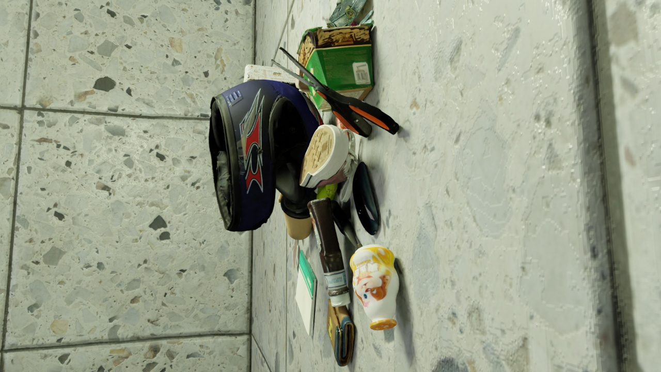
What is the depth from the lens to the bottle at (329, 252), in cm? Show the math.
Opposite edges: (319, 199), (341, 306)
Real span parallel to the image plane: about 20.0 cm
Apparent span = sqrt((341 - 319)^2 + (306 - 199)^2) = 109 px
Focal length: about 470 px
Depth = focal length * real span / apparent span = 470 * 20.0 / 109 = 86.2 cm
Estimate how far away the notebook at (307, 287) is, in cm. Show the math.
Opposite edges: (299, 249), (311, 335)
Real span parallel to the image plane: about 22.8 cm
Apparent span = sqrt((311 - 299)^2 + (335 - 249)^2) = 87 px
Depth = focal length * real span / apparent span = 470 * 22.8 / 87 = 123.2 cm
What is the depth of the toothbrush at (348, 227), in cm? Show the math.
Opposite edges: (331, 201), (357, 249)
Real span parallel to the image plane: about 9.9 cm
Apparent span = sqrt((357 - 331)^2 + (249 - 201)^2) = 55 px
Depth = focal length * real span / apparent span = 470 * 9.9 / 55 = 84.6 cm
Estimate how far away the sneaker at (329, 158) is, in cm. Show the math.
Opposite edges: (333, 125), (316, 188)
Real span parallel to the image plane: about 11.5 cm
Apparent span = sqrt((333 - 316)^2 + (188 - 125)^2) = 65 px
Depth = focal length * real span / apparent span = 470 * 11.5 / 65 = 83.2 cm
